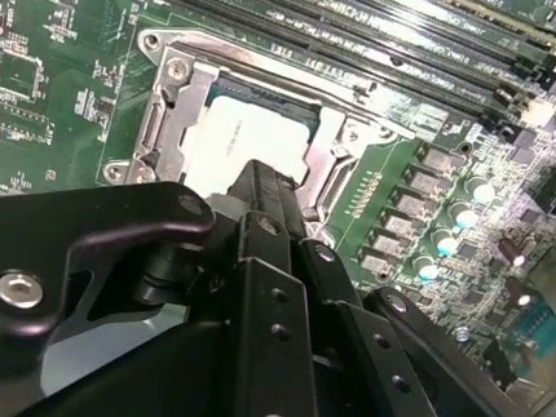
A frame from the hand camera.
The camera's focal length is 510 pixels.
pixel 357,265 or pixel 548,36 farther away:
pixel 357,265
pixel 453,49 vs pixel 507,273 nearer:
pixel 453,49
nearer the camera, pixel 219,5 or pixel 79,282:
pixel 79,282
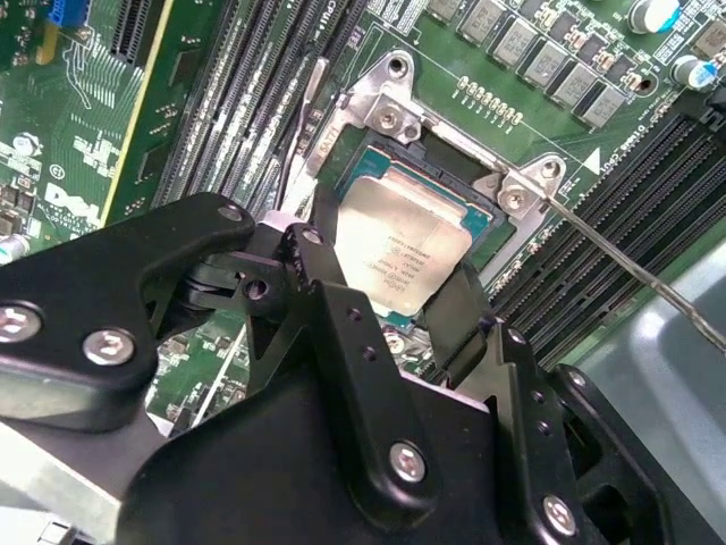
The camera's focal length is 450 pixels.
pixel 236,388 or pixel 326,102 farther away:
pixel 236,388
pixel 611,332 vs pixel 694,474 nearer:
pixel 694,474
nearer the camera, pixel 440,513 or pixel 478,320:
pixel 440,513
